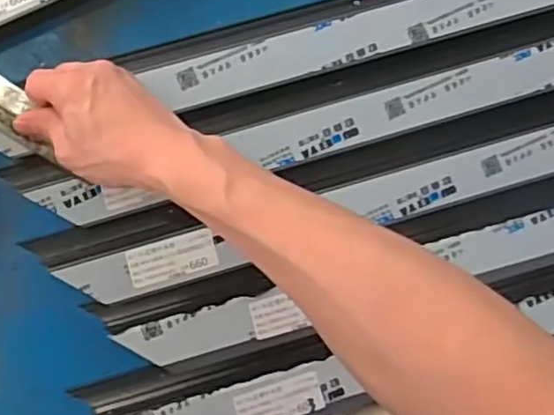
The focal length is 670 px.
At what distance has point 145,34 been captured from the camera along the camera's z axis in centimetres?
55.6

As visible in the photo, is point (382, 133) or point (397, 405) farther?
point (382, 133)

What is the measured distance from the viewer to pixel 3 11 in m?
0.480

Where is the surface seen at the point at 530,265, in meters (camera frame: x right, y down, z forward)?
(0.202, 0.045, 0.605)

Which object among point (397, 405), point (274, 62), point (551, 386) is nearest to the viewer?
point (551, 386)

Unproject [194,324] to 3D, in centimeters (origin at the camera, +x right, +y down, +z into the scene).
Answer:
(-6.7, 9.2, 53.7)

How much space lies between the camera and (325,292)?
0.367 m

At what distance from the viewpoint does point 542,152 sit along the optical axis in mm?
601

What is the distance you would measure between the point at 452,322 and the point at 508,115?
1.042 feet

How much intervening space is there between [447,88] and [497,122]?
0.057m

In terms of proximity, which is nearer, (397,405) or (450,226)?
(397,405)

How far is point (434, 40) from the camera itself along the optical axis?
571mm

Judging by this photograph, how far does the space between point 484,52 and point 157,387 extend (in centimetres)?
38.8

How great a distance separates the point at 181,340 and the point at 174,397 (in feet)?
0.155

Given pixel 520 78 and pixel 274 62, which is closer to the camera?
pixel 274 62

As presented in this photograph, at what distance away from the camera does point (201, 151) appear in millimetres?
404

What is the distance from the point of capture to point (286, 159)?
546mm

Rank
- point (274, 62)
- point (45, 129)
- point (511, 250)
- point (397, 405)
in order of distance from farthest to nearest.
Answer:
point (511, 250) → point (274, 62) → point (45, 129) → point (397, 405)

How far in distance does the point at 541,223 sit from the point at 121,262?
34.8 cm

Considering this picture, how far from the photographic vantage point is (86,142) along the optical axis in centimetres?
41.6

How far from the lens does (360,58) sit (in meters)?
0.559

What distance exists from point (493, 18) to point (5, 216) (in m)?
0.434

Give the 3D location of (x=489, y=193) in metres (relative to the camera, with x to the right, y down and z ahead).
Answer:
(0.169, -0.014, 0.591)
